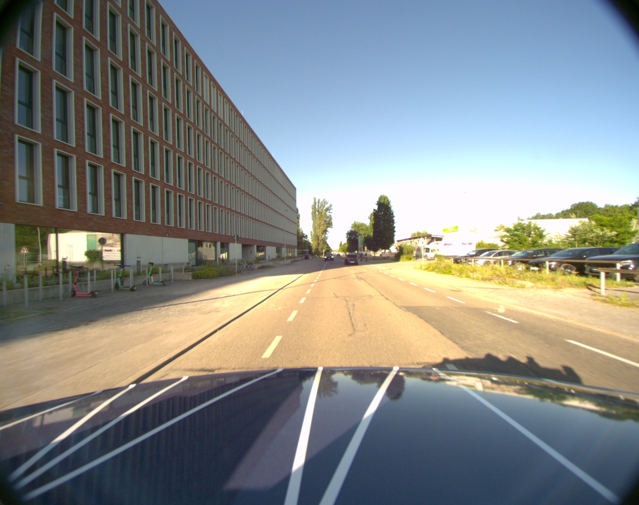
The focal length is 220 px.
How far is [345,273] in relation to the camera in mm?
22381

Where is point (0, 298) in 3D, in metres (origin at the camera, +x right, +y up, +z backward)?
(-10.36, -1.42, -7.26)

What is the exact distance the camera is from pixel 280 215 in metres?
50.5

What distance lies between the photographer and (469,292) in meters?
10.1

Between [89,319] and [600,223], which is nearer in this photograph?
[89,319]

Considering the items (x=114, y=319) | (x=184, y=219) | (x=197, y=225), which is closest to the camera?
(x=114, y=319)

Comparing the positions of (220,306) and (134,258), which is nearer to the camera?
(220,306)

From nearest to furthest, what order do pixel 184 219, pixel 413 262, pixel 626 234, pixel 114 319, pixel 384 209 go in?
pixel 114 319 → pixel 184 219 → pixel 626 234 → pixel 413 262 → pixel 384 209

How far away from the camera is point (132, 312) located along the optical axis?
695 cm

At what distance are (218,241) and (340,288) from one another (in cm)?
1841

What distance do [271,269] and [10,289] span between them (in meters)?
18.1

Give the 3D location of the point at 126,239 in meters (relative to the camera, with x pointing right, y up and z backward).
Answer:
(-12.65, 1.00, -14.63)

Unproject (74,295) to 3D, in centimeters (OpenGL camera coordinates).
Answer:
(-916, -152, -835)

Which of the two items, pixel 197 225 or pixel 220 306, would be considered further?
pixel 197 225

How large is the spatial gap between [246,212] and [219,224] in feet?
25.5

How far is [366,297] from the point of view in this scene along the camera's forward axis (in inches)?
372

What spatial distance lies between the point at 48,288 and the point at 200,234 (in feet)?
45.1

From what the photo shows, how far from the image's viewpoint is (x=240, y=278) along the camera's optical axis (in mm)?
16358

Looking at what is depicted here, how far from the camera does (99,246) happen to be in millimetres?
14929

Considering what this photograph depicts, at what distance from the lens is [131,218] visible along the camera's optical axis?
14893 millimetres

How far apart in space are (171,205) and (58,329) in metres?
15.6

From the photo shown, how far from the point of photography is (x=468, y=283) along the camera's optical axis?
1245cm

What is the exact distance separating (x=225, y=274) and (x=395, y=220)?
42.6 m
